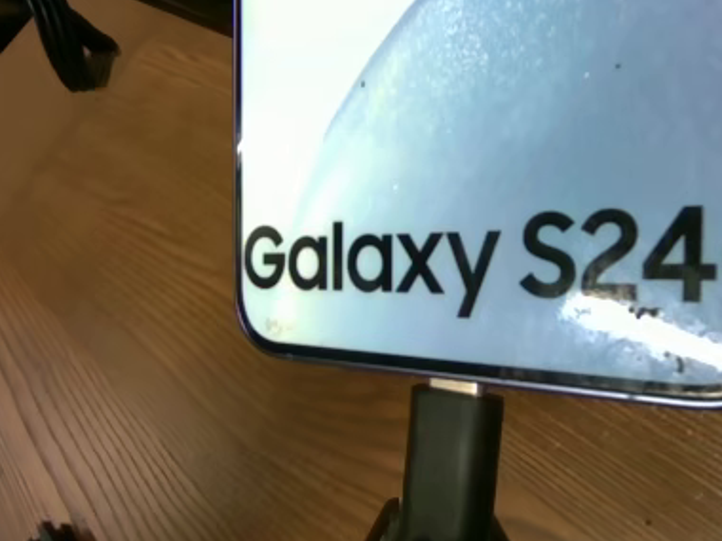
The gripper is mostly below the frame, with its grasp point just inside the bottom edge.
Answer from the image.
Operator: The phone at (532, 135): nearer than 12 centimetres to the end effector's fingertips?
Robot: yes
